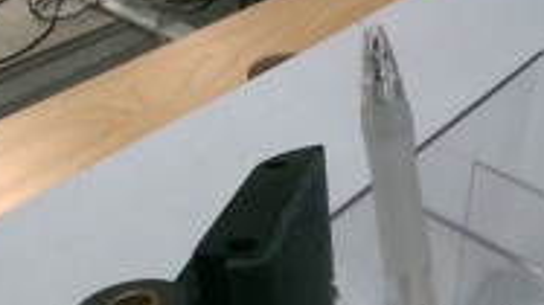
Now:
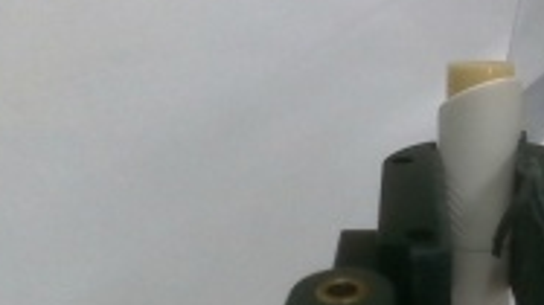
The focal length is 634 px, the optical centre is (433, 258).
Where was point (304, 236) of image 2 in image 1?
out of view
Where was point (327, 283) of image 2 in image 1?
on the gripper
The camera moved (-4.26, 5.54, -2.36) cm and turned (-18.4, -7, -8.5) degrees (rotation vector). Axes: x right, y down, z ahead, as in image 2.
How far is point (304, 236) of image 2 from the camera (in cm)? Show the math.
Same point in image 1: out of view, so can't triangulate
Estimated depth ≈ 21.3 cm
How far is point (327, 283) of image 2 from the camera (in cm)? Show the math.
Same point in image 1: it moves with the camera, so can't triangulate
Estimated depth ≈ 8.1 cm
